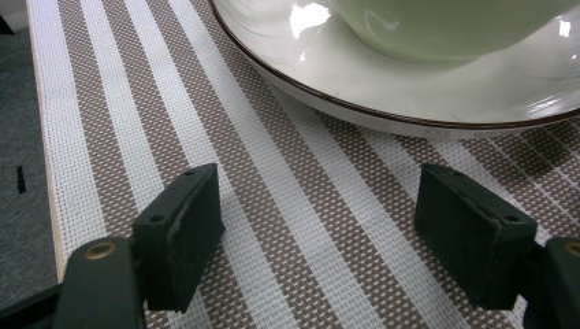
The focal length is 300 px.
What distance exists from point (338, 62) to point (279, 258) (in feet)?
0.32

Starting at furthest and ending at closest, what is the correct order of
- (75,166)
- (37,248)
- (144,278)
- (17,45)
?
(17,45) > (37,248) > (75,166) > (144,278)

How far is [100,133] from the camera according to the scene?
0.12 metres

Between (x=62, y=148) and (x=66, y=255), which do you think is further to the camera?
(x=62, y=148)

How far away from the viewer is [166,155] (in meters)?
0.12

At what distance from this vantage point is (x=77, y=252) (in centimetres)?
6.1

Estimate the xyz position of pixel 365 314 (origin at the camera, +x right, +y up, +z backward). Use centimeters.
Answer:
(2.3, -4.6, -9.1)

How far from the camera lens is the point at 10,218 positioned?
80.0cm

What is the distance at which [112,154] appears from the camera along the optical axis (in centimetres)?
12.0

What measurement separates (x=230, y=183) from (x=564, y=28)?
0.547ft

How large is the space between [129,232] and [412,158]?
110 mm

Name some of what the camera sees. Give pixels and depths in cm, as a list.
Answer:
- striped placemat (274,191): 11.2 cm

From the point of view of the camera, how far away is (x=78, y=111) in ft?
0.43

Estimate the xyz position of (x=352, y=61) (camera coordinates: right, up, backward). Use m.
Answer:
(0.031, 0.052, -0.148)

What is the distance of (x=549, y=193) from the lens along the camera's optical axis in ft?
0.37

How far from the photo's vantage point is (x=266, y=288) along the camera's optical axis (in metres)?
0.10

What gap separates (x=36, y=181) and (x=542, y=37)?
112.7 cm

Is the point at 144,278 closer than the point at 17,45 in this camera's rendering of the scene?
Yes
